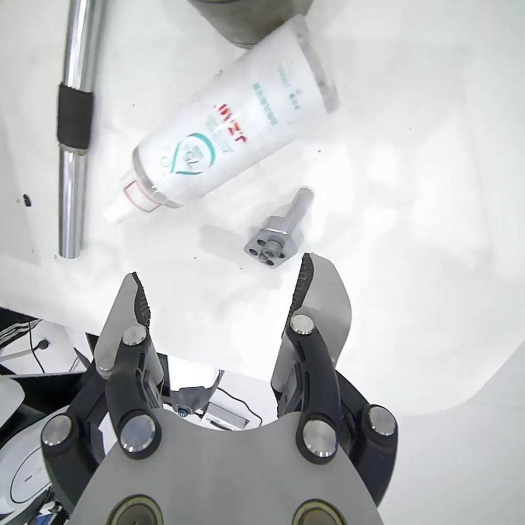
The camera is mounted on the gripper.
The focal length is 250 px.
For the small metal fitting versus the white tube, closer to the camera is the white tube.
